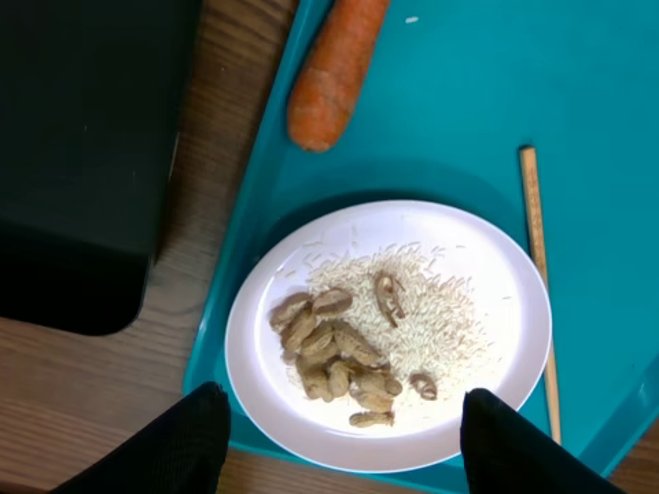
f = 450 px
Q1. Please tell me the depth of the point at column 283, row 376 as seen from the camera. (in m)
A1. 0.265 m

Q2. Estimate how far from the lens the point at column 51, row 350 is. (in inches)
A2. 10.6 in

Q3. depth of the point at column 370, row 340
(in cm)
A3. 24.5 cm

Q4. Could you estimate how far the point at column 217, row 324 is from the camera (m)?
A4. 0.251 m

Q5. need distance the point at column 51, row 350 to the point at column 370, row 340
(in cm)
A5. 19.0 cm

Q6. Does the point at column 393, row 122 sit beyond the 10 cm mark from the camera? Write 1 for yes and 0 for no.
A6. 1

